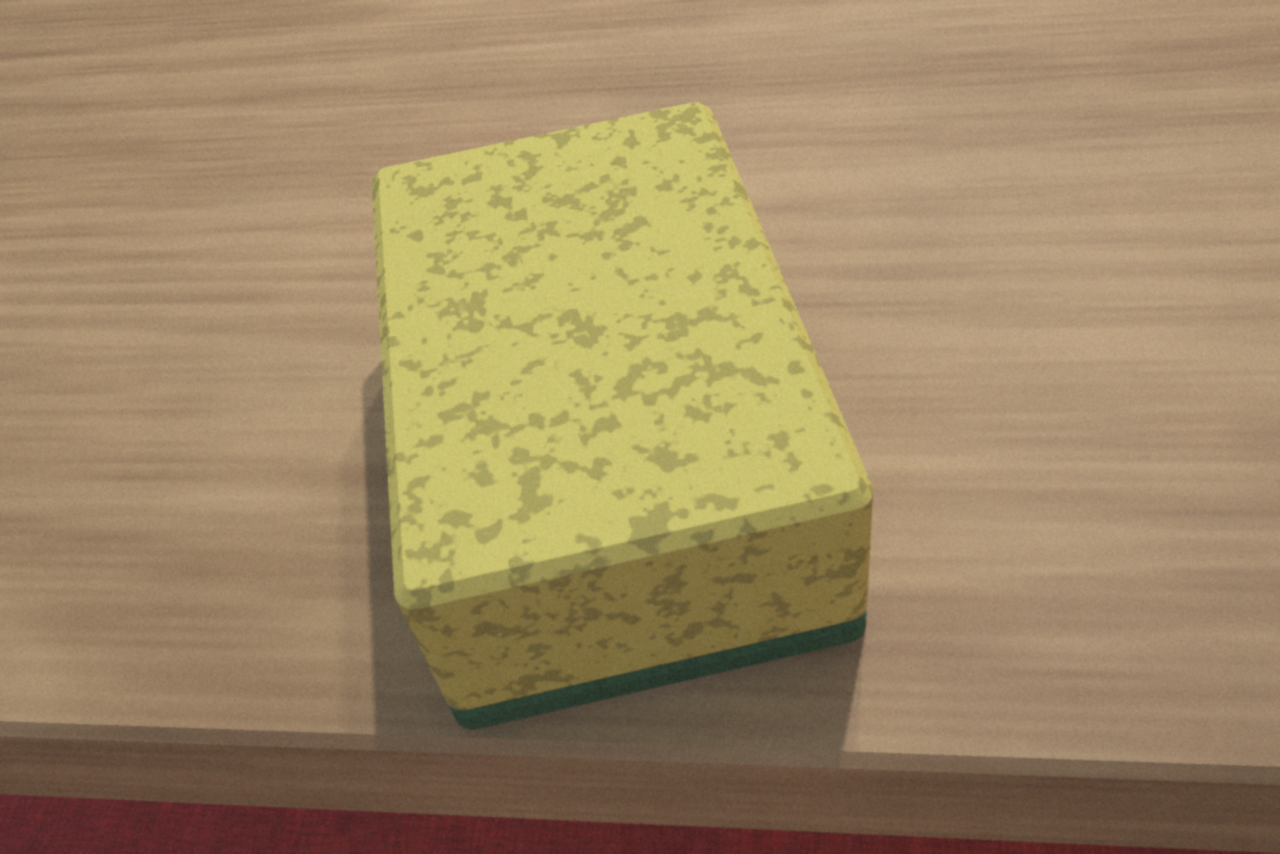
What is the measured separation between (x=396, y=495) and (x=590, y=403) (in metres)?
0.034

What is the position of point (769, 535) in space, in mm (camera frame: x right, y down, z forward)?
(19, 16, 171)

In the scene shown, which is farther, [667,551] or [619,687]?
[619,687]

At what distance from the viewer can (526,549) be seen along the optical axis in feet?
0.557

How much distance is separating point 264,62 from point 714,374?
23.4 centimetres

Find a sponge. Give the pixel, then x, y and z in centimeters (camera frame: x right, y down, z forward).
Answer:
(605, 422), at (-0.5, -0.1, 18.5)

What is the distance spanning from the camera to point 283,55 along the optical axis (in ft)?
1.170

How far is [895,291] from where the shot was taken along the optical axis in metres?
0.255

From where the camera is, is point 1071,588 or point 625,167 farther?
point 625,167

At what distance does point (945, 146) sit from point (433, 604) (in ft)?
0.611

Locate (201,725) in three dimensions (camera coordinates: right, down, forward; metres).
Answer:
(-0.077, 0.052, 0.203)

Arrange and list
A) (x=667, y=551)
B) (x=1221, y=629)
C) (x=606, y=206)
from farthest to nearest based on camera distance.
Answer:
(x=606, y=206) > (x=1221, y=629) > (x=667, y=551)

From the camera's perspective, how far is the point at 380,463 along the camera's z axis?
0.785 feet

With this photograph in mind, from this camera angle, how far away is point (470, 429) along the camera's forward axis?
0.614ft

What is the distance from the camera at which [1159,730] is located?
18.2 centimetres

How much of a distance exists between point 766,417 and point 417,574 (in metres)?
0.058

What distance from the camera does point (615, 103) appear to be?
1.042 ft

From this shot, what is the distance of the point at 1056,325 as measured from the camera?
0.796 ft
